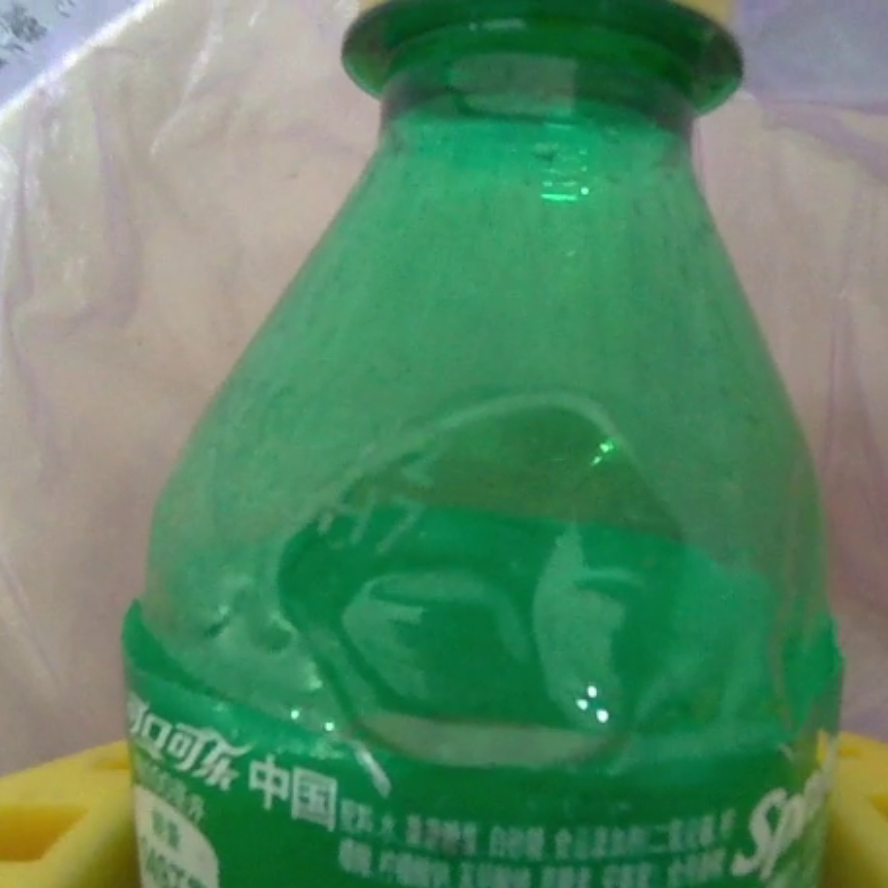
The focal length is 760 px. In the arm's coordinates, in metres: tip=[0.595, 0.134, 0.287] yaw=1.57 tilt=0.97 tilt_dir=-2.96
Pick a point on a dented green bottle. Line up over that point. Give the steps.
Dented green bottle: at (484, 564)
Where the gripper would land: (475, 754)
Gap right in the image: about 0.012 m
Gap up in the image: about 0.008 m
Image right, in the arm's axes = (cos(yaw), sin(yaw)) = (cos(1.57), sin(1.57)) = (0.001, 1.000)
Image up, in the arm's axes = (-sin(yaw), cos(yaw)) = (-1.000, 0.001)
Move = gap right * image right + gap up * image up = 0.012 * (0.001, 1.000) + 0.008 * (-1.000, 0.001) = (-0.008, 0.012) m
Target = tip + move = (0.595, 0.134) + (-0.008, 0.012) = (0.587, 0.146) m
Length of the move = sqrt((-0.008)^2 + 0.012^2) = 0.014 m
Lined up already (within 0.02 m)? 0.014 < 0.02, so yes
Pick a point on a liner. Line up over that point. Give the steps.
Liner: at (57, 389)
Where the gripper would land: (475, 754)
Gap right in the image: about -0.074 m
Gap up in the image: about 0.064 m
Image right, in the arm's axes = (cos(yaw), sin(yaw)) = (cos(1.57), sin(1.57)) = (0.001, 1.000)
Image up, in the arm's axes = (-sin(yaw), cos(yaw)) = (-1.000, 0.001)
Move = gap right * image right + gap up * image up = -0.074 * (0.001, 1.000) + 0.064 * (-1.000, 0.001) = (-0.064, -0.074) m
Target = tip + move = (0.595, 0.134) + (-0.064, -0.074) = (0.531, 0.060) m
Length of the move = sqrt((-0.064)^2 + (-0.074)^2) = 0.098 m
Lined up already (within 0.02 m)? 0.098 >= 0.02, so no
